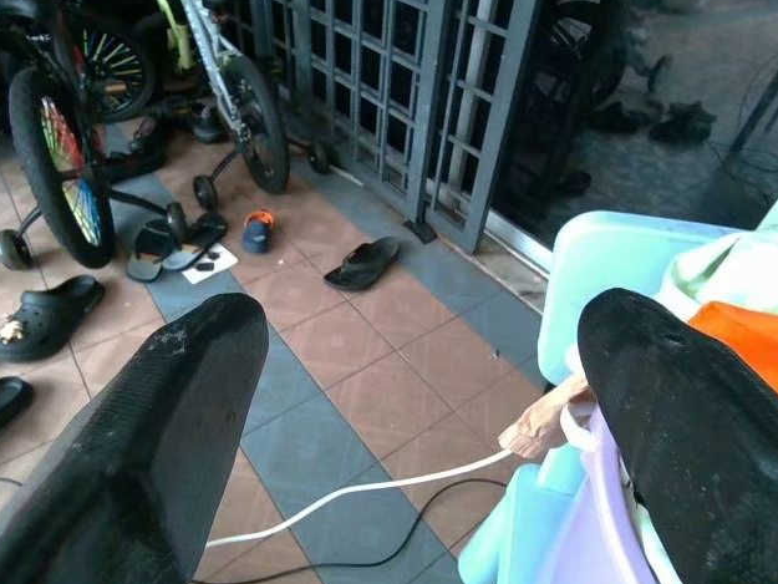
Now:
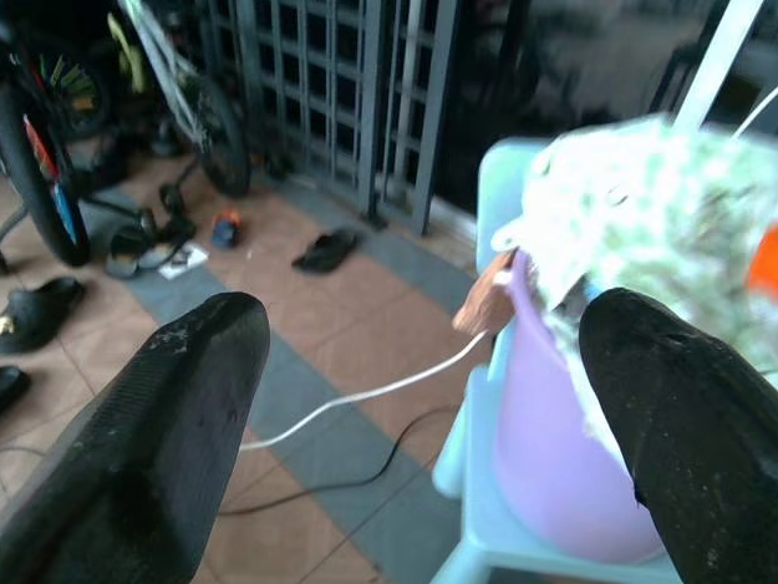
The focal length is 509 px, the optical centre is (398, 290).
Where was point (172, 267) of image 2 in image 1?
[197, 270]
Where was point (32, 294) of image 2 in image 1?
[46, 295]
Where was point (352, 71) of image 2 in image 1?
[409, 59]
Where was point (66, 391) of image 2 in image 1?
[69, 409]
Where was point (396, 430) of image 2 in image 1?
[421, 497]
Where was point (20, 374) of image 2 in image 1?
[24, 386]
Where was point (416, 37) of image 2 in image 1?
[486, 26]
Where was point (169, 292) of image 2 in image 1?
[192, 299]
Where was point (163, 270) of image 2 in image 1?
[188, 274]
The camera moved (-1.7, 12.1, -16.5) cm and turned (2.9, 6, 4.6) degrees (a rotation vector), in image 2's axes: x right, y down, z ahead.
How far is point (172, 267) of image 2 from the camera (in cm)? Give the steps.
Match in image 1: (197, 270)
Lens distortion: small
Without the rotation = (197, 270) rotated by (-2.9, -6, -4.6) degrees = (133, 315)
Parallax in y = 315 - 267 = 48 px
Pixels from centre = 315 - 290 = 25 px
Depth = (focal length * move down - pixels from centre * move ahead) / parallax = (509 * 12.1 - 25 * (-16.5)) / 48 = (6158.9 - (-412.5)) / 48 = 6571.4 / 48 = 136.9 cm
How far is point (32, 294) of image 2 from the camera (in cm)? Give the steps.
Match in image 1: (46, 295)
Lens distortion: small
Without the rotation = (46, 295) rotated by (-2.9, -6, -4.6) degrees = (-38, 355)
Parallax in x = -38 - 32 = -70 px
Pixels from centre = -38 - 398 = -436 px
Depth = (focal length * move right - pixels from centre * move ahead) / parallax = (509 * (-1.7) - (-436) * (-16.5)) / (-70) = (-865.3 - 7194) / (-70) = -8059.3 / (-70) = 115.1 cm
